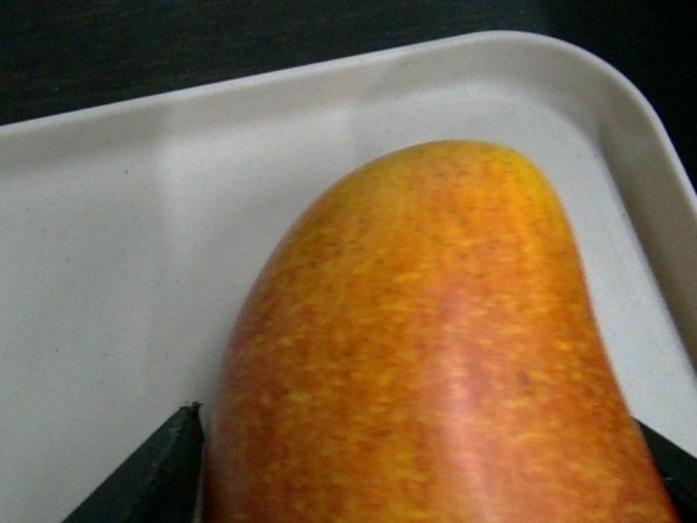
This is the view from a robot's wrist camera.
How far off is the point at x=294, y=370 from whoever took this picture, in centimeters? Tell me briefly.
The depth of the point at x=294, y=370 is 6.5 cm.
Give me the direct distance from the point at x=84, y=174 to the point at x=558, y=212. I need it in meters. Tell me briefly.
The distance from the point at x=84, y=174 to the point at x=558, y=212 is 0.102 m.
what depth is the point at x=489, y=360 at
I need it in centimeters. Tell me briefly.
The point at x=489, y=360 sits 6.1 cm from the camera.
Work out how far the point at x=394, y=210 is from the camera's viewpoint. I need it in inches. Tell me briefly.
The point at x=394, y=210 is at a depth of 2.9 in.
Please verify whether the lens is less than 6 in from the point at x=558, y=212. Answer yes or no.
yes
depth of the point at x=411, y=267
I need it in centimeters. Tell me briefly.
The distance between the lens and the point at x=411, y=267 is 6.7 cm.
